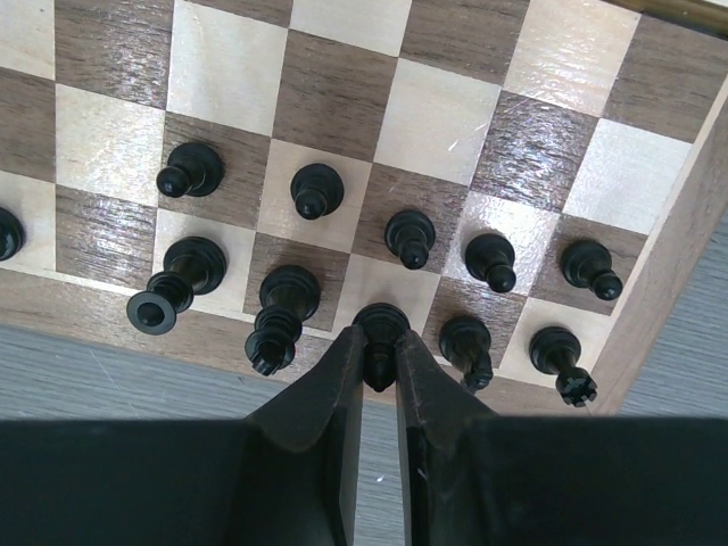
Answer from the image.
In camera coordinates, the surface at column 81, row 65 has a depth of 14.0 centimeters.
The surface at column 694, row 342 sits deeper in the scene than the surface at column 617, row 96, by 5.8 centimeters.
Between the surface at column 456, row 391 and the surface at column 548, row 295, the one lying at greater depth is the surface at column 548, row 295.
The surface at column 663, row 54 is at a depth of 13.3 centimeters.
